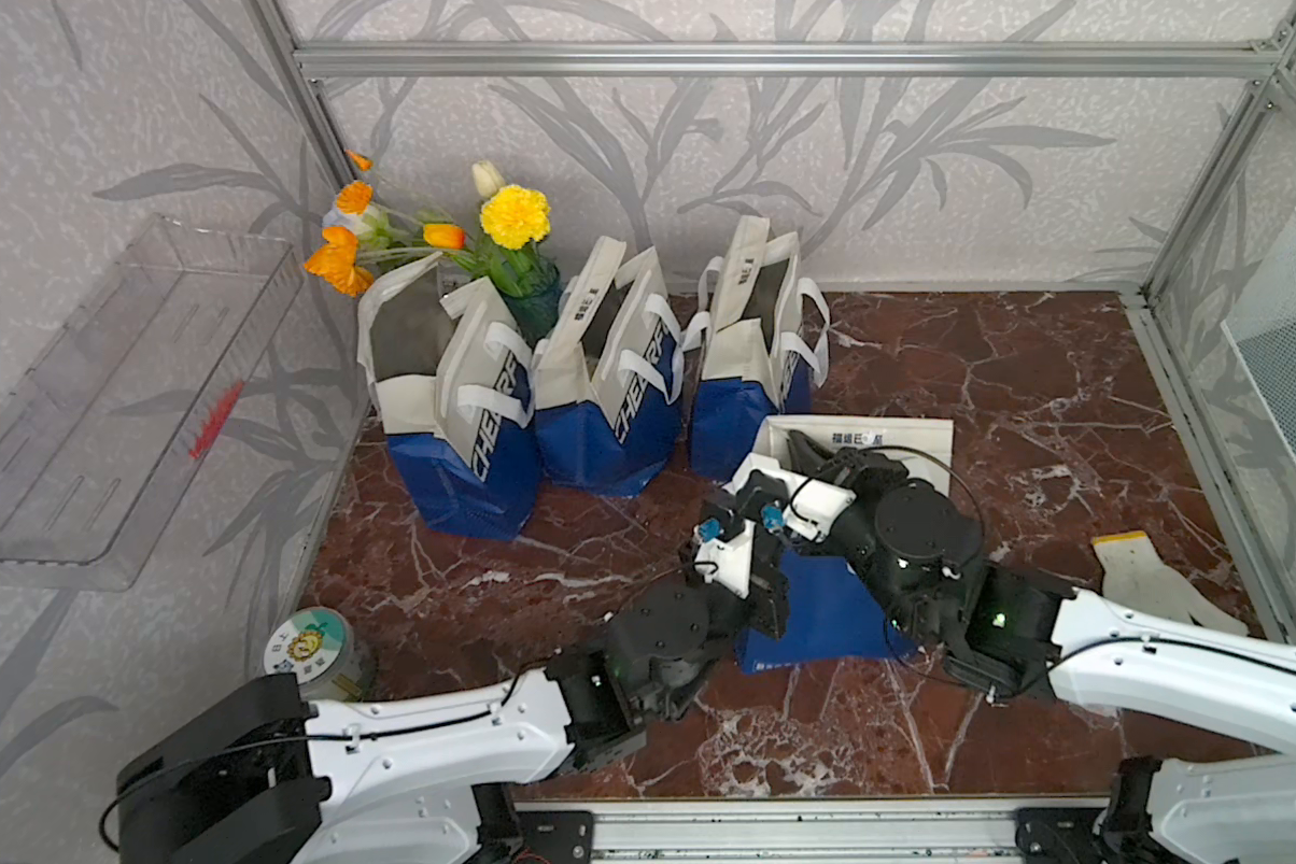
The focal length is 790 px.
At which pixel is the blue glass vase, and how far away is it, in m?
(532, 284), 0.996 m
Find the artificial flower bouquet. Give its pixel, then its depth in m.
(361, 239), 0.928 m
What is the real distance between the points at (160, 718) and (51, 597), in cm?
19.3
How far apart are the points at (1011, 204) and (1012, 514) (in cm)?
46.5
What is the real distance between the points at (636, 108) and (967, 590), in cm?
76.0
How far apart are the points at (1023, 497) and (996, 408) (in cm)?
14.4
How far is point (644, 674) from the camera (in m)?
0.579
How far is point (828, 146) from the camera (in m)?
1.088
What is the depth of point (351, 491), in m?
1.013
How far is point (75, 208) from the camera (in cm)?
67.9
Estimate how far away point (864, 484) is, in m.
0.637
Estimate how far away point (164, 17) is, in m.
0.779
